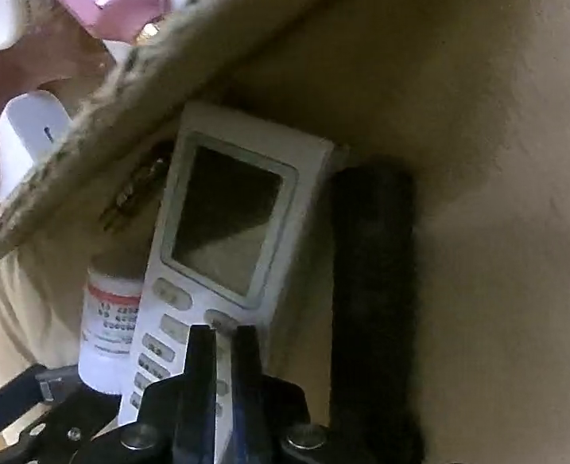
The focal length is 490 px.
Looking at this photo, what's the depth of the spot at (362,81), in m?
0.104 m

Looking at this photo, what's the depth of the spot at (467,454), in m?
0.105 m

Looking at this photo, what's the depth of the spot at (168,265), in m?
0.126 m

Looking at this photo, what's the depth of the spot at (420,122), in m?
0.099 m

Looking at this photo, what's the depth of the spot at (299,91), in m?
0.114 m

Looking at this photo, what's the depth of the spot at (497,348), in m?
0.098 m

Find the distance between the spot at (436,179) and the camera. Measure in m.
0.100 m

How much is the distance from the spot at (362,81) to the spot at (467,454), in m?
0.091 m

